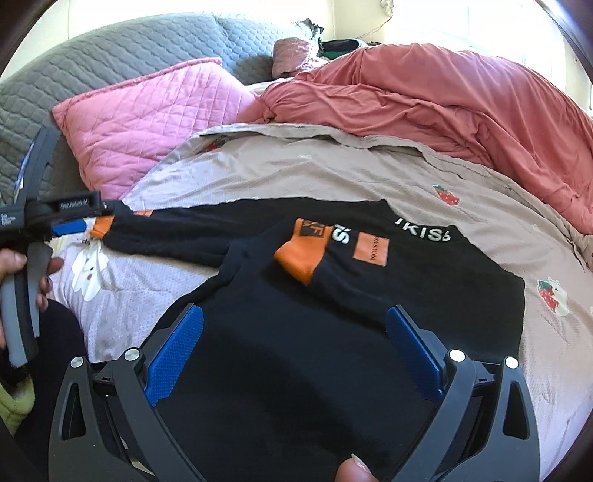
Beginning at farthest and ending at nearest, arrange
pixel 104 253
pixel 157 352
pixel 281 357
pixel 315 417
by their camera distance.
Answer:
pixel 104 253
pixel 281 357
pixel 315 417
pixel 157 352

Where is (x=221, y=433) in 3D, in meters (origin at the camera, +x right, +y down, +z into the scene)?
(-0.060, 0.156, 0.131)

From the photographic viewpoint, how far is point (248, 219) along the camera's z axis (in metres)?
0.33

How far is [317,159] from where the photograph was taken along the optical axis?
459 millimetres

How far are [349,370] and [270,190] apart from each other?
0.32m

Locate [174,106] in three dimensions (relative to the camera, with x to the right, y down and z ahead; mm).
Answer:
(-370, -425, 538)

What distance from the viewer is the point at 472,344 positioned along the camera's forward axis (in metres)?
0.17

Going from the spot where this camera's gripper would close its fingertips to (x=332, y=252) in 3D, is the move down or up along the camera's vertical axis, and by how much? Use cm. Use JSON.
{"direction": "up", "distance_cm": 2.6}

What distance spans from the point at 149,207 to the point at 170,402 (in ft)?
1.20

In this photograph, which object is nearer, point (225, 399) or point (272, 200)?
point (225, 399)

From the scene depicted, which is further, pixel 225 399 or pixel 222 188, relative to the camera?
pixel 222 188

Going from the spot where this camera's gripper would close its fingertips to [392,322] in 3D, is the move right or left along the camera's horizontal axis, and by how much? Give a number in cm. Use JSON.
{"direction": "right", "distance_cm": 4.8}

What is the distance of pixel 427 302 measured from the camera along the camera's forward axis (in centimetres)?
21.8

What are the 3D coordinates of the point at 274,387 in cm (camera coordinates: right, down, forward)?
(-1.6, 11.6, 15.8)

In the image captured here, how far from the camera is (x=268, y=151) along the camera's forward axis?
1.671 feet

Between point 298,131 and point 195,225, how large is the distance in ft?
1.21

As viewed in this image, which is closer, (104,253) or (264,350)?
(264,350)

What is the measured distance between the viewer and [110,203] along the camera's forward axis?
0.578ft

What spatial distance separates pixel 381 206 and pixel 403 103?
37.0 cm

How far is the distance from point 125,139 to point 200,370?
1.933 feet

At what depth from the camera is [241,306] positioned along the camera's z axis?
0.692 ft

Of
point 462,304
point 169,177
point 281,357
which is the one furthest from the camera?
point 169,177

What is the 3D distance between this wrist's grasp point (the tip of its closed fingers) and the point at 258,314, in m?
0.09

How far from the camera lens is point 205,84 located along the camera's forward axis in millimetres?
593

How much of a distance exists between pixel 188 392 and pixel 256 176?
38.5 centimetres

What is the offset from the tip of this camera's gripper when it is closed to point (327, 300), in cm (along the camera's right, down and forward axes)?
(3.3, 2.1, 9.6)

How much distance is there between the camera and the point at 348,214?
0.32 meters
